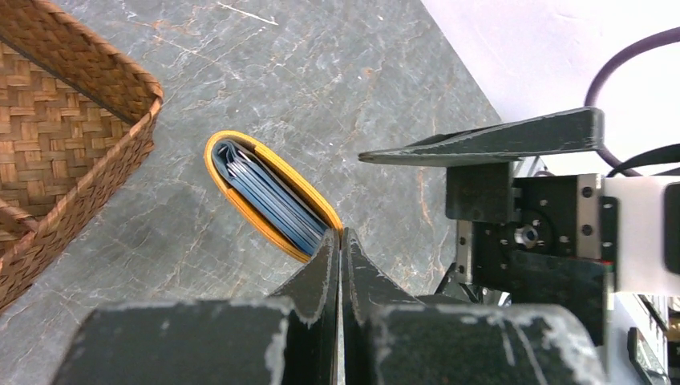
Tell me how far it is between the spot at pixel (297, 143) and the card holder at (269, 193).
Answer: Straight line: 9.2 inches.
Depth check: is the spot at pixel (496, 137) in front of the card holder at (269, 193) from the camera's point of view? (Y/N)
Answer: N.
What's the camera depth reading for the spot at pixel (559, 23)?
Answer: It's about 22.3 inches away.
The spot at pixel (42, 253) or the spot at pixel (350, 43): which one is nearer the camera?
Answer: That's the spot at pixel (42, 253).
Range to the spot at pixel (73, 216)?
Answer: Roughly 7.7 inches.
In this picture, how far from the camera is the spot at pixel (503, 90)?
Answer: Somewhere near 26.4 inches.
